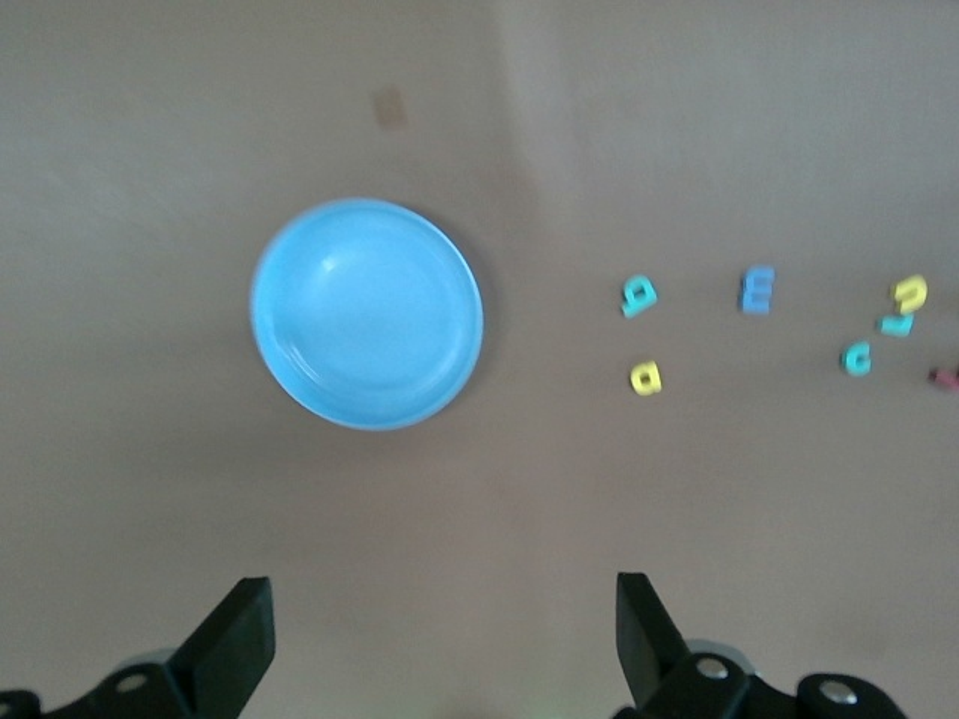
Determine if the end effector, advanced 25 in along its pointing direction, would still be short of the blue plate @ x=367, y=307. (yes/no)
no

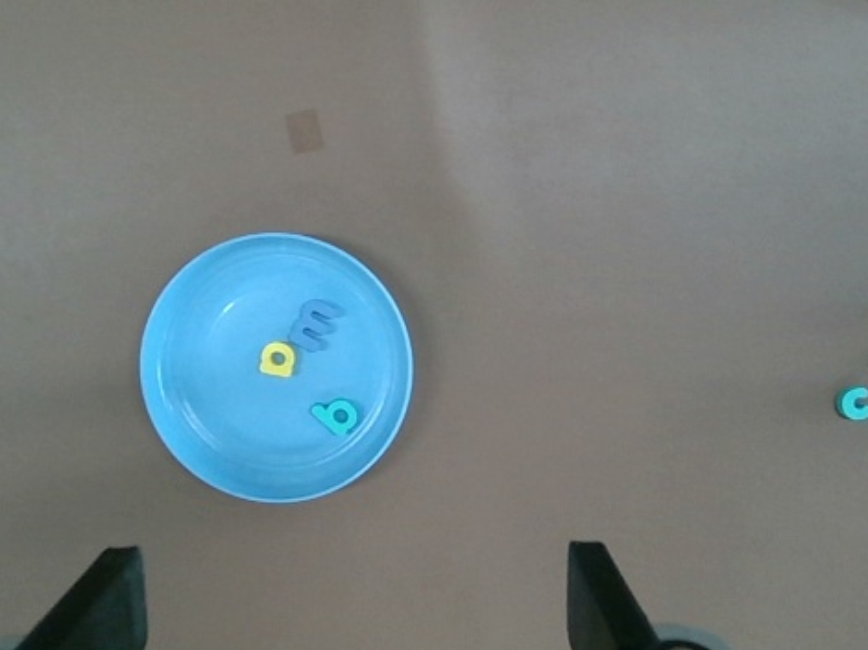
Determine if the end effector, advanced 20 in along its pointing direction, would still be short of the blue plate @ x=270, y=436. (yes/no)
no

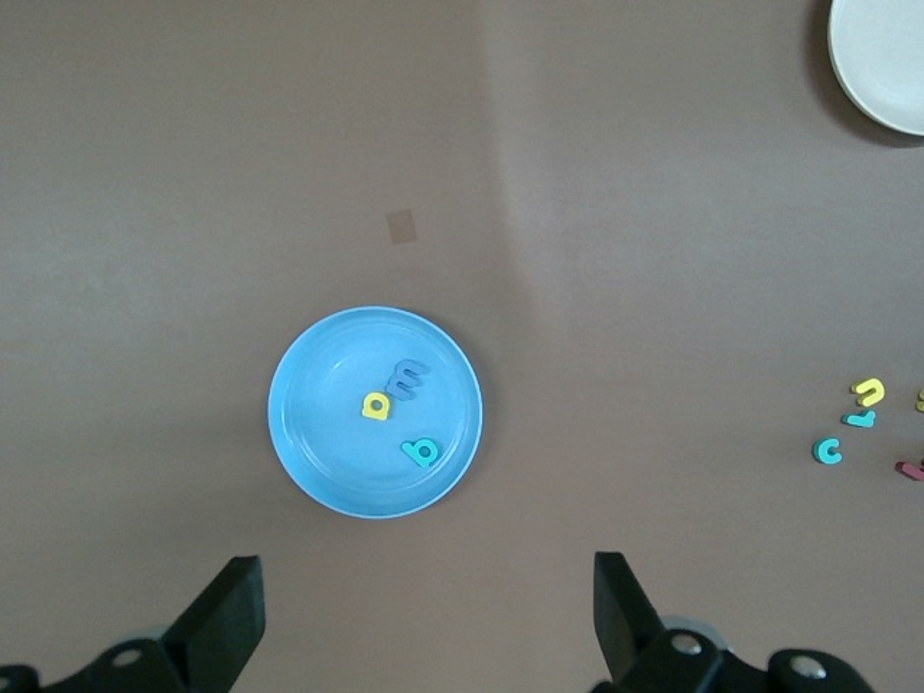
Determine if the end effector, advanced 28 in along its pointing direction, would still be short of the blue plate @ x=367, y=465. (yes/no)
no

